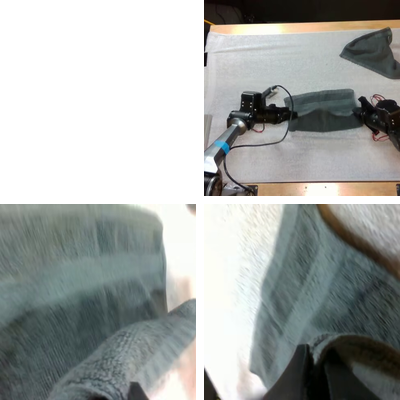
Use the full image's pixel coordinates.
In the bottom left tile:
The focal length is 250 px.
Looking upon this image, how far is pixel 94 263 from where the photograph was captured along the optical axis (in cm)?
14.0

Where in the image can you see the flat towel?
(73, 285)

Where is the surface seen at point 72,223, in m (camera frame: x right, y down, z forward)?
(-0.016, -0.051, 0.164)

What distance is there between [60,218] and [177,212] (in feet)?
0.831

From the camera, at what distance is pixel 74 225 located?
159mm

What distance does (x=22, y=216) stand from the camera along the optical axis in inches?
5.50

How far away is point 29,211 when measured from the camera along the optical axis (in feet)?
0.471

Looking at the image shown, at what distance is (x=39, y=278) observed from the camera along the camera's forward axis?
108 millimetres

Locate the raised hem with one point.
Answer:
(134, 343)

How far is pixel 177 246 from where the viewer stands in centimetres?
36.0

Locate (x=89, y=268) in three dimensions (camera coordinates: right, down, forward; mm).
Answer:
(-4, -18, 137)

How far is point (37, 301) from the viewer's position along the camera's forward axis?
0.353 feet

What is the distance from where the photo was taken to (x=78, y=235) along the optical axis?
5.32 inches
